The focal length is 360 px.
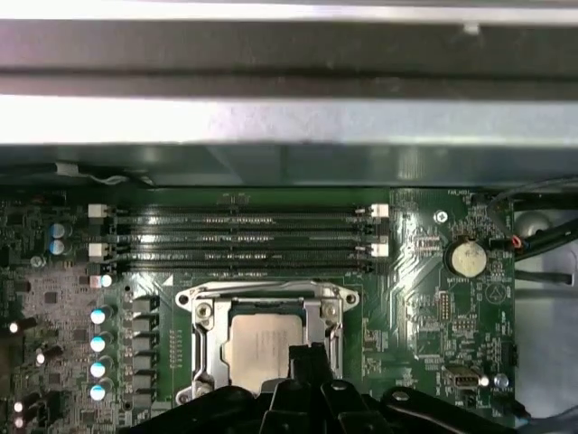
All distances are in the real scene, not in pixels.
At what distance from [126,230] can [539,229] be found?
0.246 metres

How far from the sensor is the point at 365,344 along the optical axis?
20.3 cm

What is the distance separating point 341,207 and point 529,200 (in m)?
0.123

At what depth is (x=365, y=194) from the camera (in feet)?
0.656

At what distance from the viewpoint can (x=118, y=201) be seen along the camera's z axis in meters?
0.199

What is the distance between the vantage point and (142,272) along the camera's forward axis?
0.657ft

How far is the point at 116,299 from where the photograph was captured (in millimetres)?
200

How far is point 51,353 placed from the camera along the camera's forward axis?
19.2cm

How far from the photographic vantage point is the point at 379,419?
9.3 cm

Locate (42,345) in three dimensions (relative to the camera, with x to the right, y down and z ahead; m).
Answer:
(-0.136, 0.070, 0.197)

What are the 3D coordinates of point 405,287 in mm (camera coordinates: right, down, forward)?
(68, 38, 204)

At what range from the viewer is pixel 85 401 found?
0.652ft

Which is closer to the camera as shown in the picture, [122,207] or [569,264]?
[122,207]

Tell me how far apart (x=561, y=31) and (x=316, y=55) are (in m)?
0.037

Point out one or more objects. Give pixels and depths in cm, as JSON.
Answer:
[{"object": "lowered cpu cover", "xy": [267, 297], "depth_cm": 19.9}]

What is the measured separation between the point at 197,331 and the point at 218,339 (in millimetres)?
12
